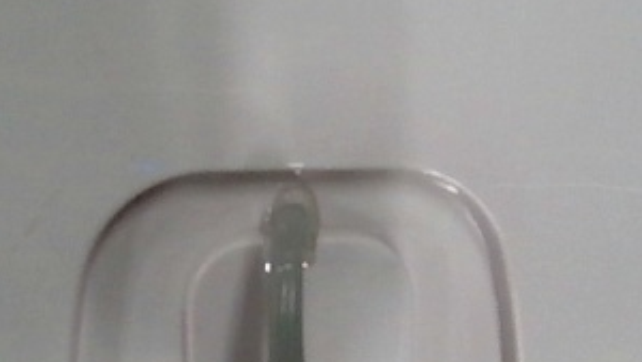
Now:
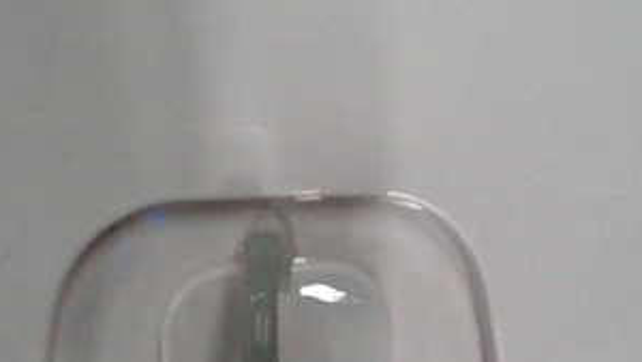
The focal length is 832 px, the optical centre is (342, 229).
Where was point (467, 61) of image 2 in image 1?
[493, 36]
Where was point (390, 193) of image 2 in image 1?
[414, 168]
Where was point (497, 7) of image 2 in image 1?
out of view
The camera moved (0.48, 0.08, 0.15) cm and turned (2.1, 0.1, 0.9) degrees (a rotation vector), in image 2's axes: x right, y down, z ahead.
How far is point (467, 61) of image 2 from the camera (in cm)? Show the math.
Same point in image 1: (493, 36)
Lens distortion: small
With the camera's turn undone = (493, 36) rotated by (-2.1, -0.1, -0.9) degrees = (488, 66)
Parallax in x = 488 - 467 = 21 px
Pixels from centre = 488 - 342 = 146 px
Depth = (focal length · move right - pixels from centre · move ahead) / parallax = (832 · 0.48 - 146 · 0.15) / 21 = (399.36 - 21.9) / 21 = 377.46 / 21 = 18.0 cm
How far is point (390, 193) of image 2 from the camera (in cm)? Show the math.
Same point in image 1: (414, 168)
Lens distortion: small
With the camera's turn undone = (414, 168) rotated by (-2.1, -0.1, -0.9) degrees = (412, 197)
Parallax in x = 412 - 390 = 22 px
Pixels from centre = 412 - 342 = 70 px
Depth = (focal length · move right - pixels from centre · move ahead) / parallax = (832 · 0.48 - 70 · 0.15) / 22 = (399.36 - 10.5) / 22 = 388.86 / 22 = 17.7 cm
